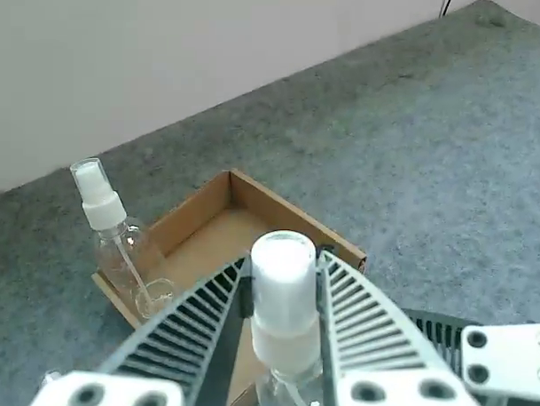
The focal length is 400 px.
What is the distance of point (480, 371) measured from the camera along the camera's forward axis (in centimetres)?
12.2

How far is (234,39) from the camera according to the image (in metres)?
0.475

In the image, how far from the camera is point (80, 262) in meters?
0.370

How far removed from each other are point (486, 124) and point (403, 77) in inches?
4.97

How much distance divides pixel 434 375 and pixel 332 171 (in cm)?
35.5

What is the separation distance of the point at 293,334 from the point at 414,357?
0.059m

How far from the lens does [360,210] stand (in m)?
0.386

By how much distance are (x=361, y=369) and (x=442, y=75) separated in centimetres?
52.4

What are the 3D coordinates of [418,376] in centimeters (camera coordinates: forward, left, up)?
(7.7, -2.8, -3.3)

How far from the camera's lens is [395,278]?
0.336 metres

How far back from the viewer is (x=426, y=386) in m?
0.076

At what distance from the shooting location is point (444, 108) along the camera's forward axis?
47.8 cm

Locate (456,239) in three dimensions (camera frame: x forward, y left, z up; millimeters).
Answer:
(356, -164, -32)

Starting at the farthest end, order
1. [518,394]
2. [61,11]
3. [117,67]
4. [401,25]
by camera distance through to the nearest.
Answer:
[401,25], [117,67], [61,11], [518,394]

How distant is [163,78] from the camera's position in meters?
0.460

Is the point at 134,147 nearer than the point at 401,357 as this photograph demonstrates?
No

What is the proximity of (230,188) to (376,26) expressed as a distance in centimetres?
36.0

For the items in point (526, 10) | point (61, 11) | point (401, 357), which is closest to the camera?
point (401, 357)

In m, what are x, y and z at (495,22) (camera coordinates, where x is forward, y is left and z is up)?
(0.606, -0.338, 0.270)

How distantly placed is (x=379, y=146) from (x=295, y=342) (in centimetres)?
34.3

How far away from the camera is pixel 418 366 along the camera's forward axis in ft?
0.272

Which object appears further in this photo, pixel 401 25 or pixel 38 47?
pixel 401 25

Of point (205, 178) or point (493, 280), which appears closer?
point (493, 280)
